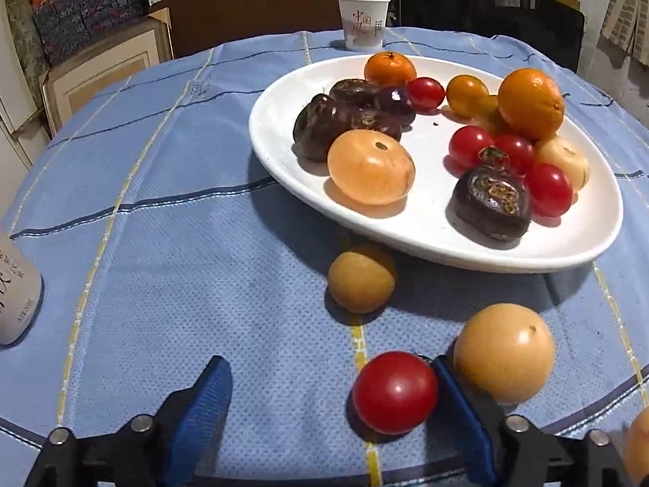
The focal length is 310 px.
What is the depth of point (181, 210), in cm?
17.7
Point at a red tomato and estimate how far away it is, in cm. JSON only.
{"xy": [394, 393], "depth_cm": 9.2}
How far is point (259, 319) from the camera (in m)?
0.14
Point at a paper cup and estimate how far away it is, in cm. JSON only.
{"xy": [364, 22], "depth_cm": 30.6}
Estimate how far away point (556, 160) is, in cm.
14.4
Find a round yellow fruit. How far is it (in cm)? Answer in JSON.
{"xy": [504, 352], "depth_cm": 8.8}
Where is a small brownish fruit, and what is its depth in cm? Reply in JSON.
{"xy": [361, 281], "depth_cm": 11.9}
